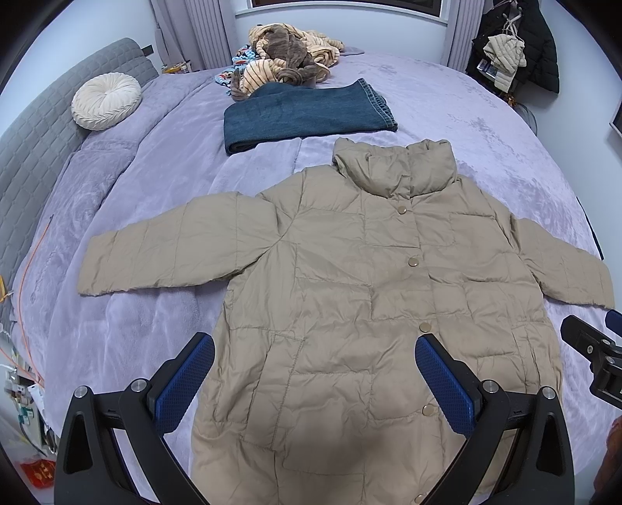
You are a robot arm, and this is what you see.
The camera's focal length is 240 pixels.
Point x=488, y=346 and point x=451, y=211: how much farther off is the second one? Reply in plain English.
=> Along the depth axis, point x=451, y=211 lies beyond point x=488, y=346 by 11.8 cm.
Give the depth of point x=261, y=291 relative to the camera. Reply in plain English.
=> The distance between the lens and point x=261, y=291 is 30.4 cm.
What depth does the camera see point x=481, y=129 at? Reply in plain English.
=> In this image, the depth of point x=481, y=129 is roughly 54.5 cm.
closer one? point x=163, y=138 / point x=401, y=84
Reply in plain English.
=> In this photo, of point x=163, y=138 and point x=401, y=84, the one closer to the camera is point x=163, y=138.
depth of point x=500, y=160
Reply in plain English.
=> The z-distance from the camera to point x=500, y=160 is 46.5 cm.
